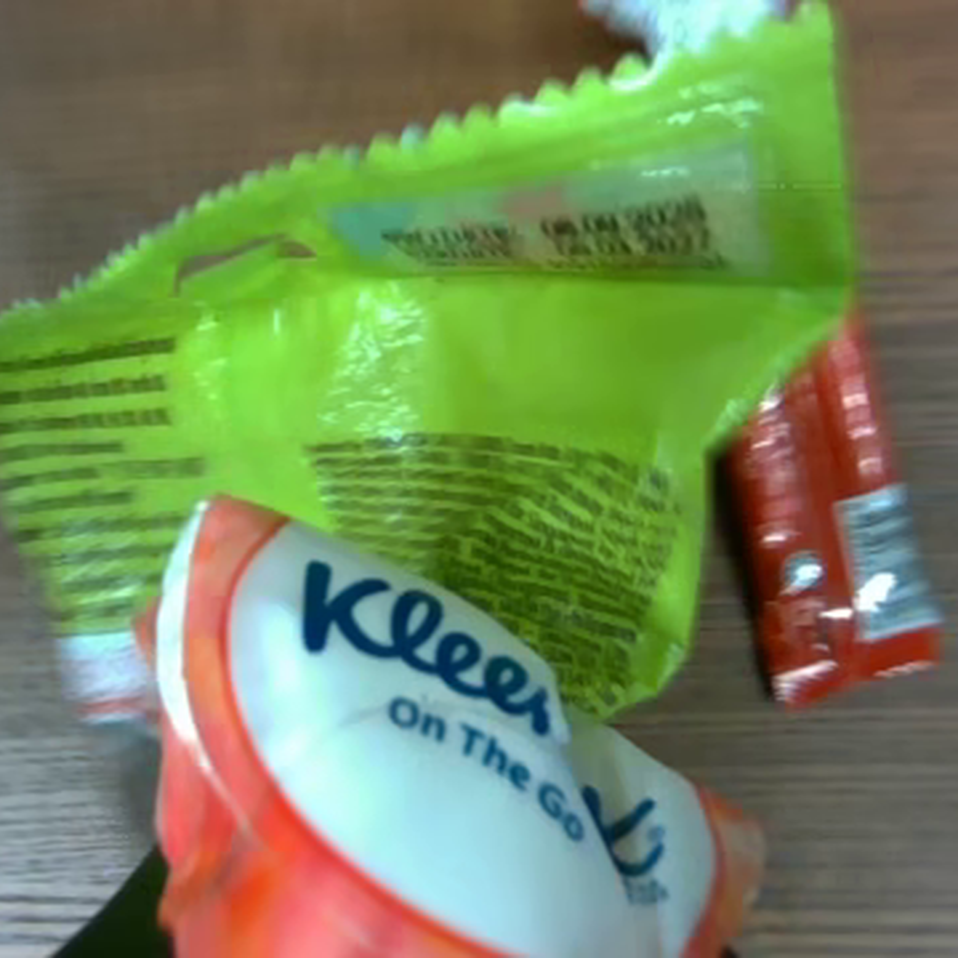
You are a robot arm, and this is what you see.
Q: So how far away from us is the red stick pack in this picture?
A: 123 mm
B: 242 mm
C: 340 mm
D: 173 mm
A: D
Q: Do you know how wide the red stick pack is?
A: 65 mm
B: 32 mm
C: 45 mm
A: B
